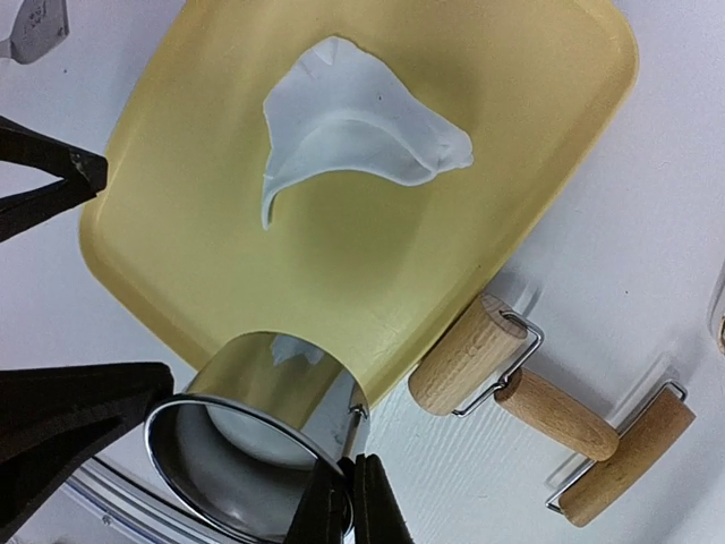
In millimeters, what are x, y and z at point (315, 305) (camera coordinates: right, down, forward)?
(-21, 17, 209)

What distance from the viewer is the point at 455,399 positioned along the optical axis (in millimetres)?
179

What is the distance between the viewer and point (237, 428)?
0.110 metres

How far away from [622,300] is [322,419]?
0.607ft

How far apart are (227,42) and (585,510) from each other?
354mm

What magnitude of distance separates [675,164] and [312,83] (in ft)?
0.658

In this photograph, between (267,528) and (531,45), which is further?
(531,45)

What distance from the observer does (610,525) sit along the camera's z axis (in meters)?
0.217

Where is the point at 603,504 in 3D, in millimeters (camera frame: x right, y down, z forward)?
(159, 148, 183)

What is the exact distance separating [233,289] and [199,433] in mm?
119

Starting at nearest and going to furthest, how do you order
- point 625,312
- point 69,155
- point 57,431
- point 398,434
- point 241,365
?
point 57,431 < point 241,365 < point 69,155 < point 625,312 < point 398,434

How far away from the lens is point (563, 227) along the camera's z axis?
0.590 ft

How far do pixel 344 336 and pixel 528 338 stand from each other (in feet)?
0.321

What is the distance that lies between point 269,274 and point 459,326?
104mm

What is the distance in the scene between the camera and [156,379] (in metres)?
0.082

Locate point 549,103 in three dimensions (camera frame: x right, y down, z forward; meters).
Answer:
(0.097, -0.084, 0.164)

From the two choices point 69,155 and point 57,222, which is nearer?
point 69,155

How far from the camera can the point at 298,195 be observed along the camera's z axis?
19.7cm

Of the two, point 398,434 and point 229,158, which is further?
point 398,434

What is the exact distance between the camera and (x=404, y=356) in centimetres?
20.3

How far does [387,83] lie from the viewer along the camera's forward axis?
0.548 feet

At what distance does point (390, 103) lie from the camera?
16.6cm

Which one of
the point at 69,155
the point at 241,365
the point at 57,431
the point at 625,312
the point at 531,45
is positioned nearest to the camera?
the point at 57,431
